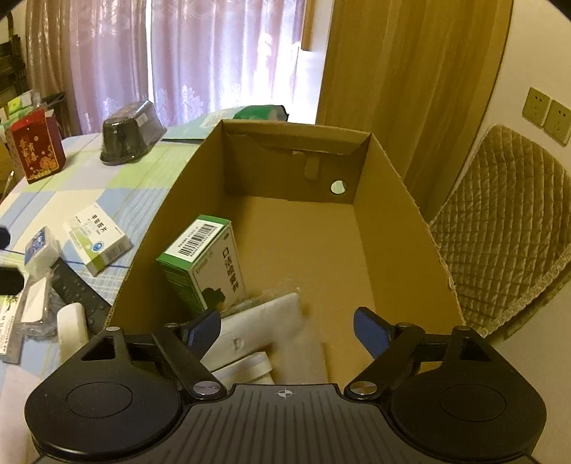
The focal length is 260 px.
### What's the z-distance of the point at (284, 135) from the camera?
Maybe 335 millimeters.

### Compute the norm of the vector from the point at (222, 263) to the point at (451, 68).
Approximately 727 millimeters.

### What's the distance from my viewpoint to the point at (183, 60)?
I'd say 1106 millimeters.

### How far are the point at (183, 60) and the point at (408, 141) from each other?
About 1226 millimeters apart.

### What is the depth value of the point at (222, 263)?
198 millimeters from the camera.

### Depth reading at the point at (474, 167)?
I'd say 558 millimeters.

### What depth does the camera see the point at (408, 141) at?
Looks like 645 millimeters.

### How much distance separates the camera from the point at (451, 68)?
Approximately 472 millimeters.

